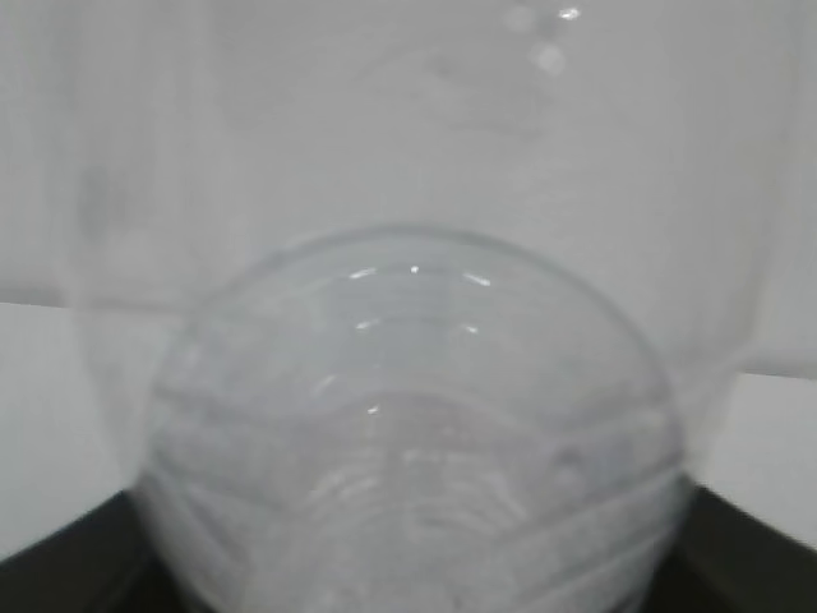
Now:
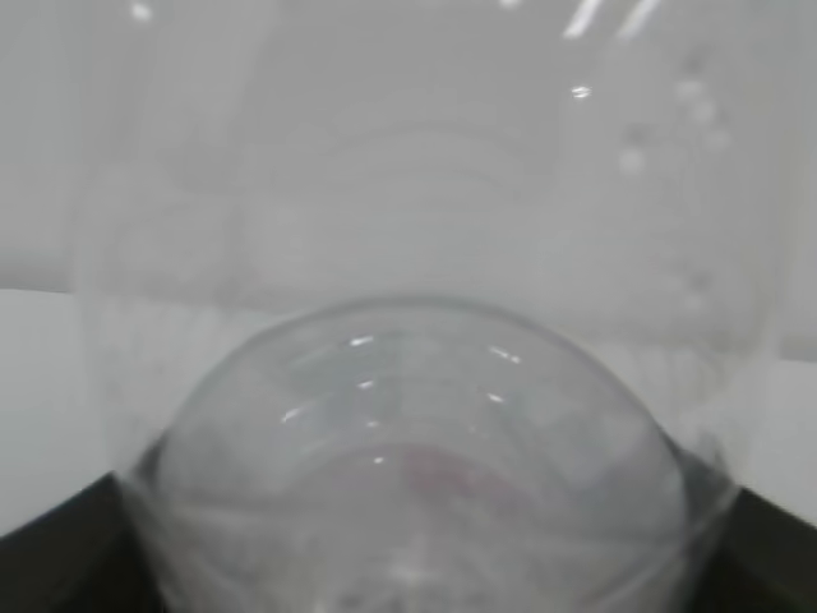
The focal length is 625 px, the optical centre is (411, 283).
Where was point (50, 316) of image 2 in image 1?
[112, 340]
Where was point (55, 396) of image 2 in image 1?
[123, 400]
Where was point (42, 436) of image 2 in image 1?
[118, 428]
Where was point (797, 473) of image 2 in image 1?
[648, 450]
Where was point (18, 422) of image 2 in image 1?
[99, 418]
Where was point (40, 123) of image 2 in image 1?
[108, 199]
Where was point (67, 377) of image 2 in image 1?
[130, 386]
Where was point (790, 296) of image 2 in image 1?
[663, 323]
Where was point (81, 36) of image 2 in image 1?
[142, 141]
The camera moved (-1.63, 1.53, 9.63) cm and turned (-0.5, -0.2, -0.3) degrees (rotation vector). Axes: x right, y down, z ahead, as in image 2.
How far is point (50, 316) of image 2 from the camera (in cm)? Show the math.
In image 1: (112, 340)
Lens distortion: small
Corrected for the turn = (112, 340) rotated by (0.5, 0.2, 0.3) degrees = (115, 333)
Disparity in x = 115 - 50 = 65 px
Pixels from centre = 115 - 411 = -296 px
Depth = (focal length * move right - pixels from centre * move ahead) / disparity = (625 * (-1.63) - (-296) * 9.63) / 65 = (-1018.75 - (-2850.48)) / 65 = 1831.73 / 65 = 28.2 cm
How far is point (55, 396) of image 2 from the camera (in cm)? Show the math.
In image 1: (123, 400)
Lens distortion: small
Corrected for the turn = (123, 400) rotated by (0.5, 0.2, 0.3) degrees = (126, 393)
Disparity in x = 126 - 55 = 71 px
Pixels from centre = 126 - 411 = -285 px
Depth = (focal length * move right - pixels from centre * move ahead) / disparity = (625 * (-1.63) - (-285) * 9.63) / 71 = (-1018.75 - (-2744.55)) / 71 = 1725.8 / 71 = 24.3 cm
